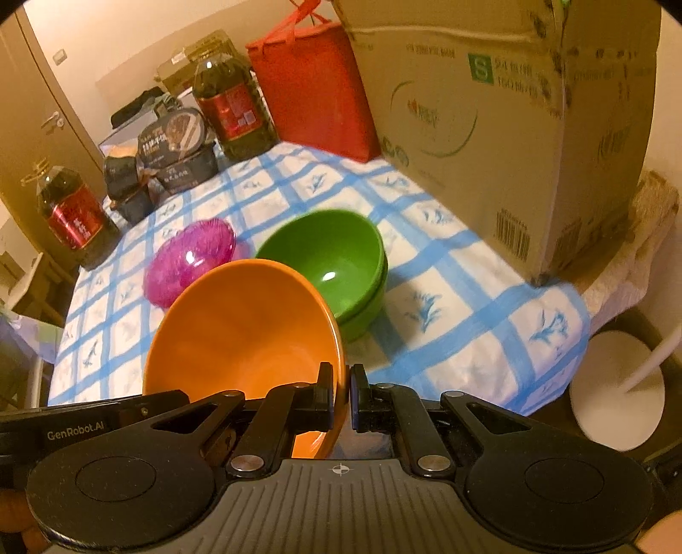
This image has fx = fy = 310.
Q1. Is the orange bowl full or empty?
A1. It looks empty.

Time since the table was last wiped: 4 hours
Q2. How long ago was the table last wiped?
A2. The table was last wiped 4 hours ago.

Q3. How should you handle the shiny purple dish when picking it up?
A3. Grip its rim gently.

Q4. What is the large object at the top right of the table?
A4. It is a big brown cardboard box.

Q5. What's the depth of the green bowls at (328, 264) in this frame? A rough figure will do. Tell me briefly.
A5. Around 40 cm.

